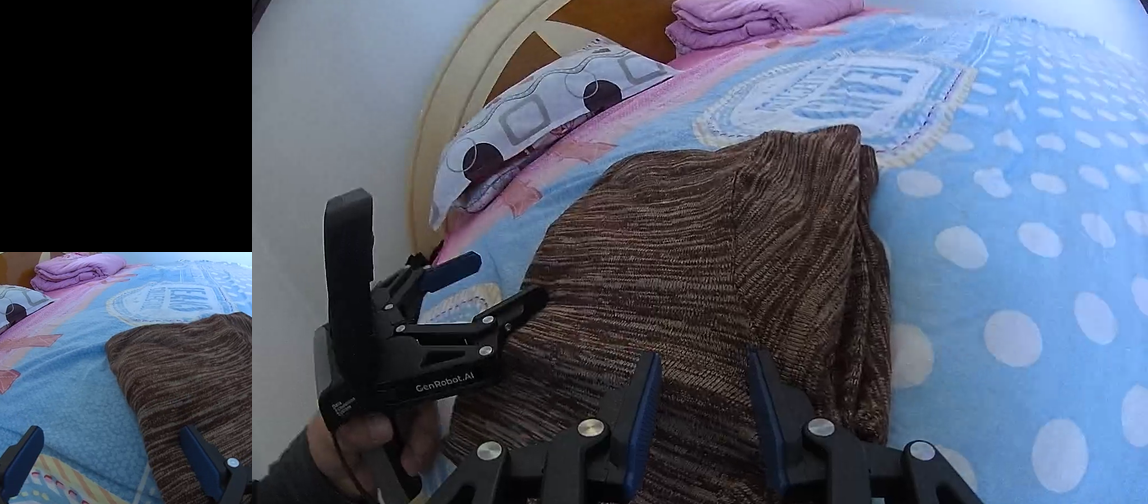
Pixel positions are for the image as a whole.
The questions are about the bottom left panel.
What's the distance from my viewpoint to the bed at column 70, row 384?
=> 189 mm
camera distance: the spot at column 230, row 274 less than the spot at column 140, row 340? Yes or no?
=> No
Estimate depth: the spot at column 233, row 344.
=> 157 mm
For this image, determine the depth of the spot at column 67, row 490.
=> 102 mm
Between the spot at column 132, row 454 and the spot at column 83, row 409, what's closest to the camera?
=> The spot at column 132, row 454
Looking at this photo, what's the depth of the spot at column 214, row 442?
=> 90 mm
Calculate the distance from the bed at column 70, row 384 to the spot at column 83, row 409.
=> 45 mm
